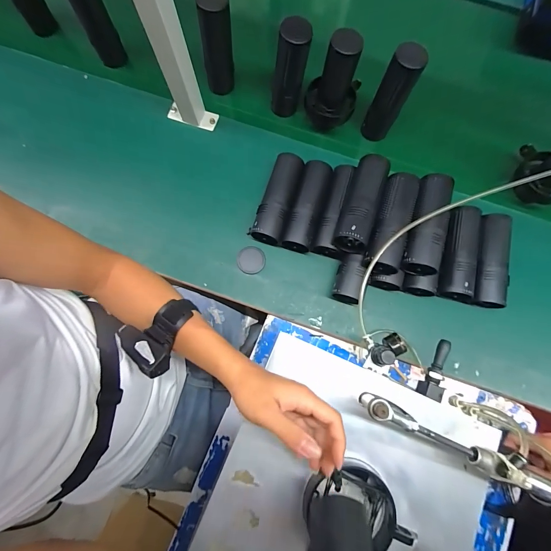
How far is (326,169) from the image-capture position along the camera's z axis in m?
0.539

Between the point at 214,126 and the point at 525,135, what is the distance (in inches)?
25.90

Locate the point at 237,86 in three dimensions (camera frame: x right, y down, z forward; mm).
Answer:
(-83, -409, 636)

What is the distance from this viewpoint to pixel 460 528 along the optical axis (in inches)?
13.33

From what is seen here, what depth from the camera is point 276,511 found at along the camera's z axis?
1.113ft

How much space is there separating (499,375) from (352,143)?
516 millimetres

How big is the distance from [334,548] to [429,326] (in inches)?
15.63

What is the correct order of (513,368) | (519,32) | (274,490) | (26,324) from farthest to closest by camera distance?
(519,32), (513,368), (274,490), (26,324)

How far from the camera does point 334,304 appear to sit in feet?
1.758

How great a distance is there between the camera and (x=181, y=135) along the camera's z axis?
61.3cm

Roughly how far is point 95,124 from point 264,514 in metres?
0.774

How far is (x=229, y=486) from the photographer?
0.343 meters

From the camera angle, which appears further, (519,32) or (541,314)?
(519,32)

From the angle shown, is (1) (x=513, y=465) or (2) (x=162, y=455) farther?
(2) (x=162, y=455)

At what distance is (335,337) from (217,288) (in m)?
0.233

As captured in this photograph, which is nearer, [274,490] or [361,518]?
[361,518]

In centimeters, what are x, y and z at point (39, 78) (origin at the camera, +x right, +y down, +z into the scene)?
(-52.0, -43.4, 64.9)

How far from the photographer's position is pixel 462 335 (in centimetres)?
54.0

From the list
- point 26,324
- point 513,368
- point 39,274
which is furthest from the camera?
point 513,368

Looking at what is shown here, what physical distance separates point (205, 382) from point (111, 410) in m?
0.176

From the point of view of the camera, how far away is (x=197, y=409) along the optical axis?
523 mm

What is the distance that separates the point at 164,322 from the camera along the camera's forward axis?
35.3cm

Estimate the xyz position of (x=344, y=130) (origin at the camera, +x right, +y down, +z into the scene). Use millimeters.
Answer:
(147, -309, 627)
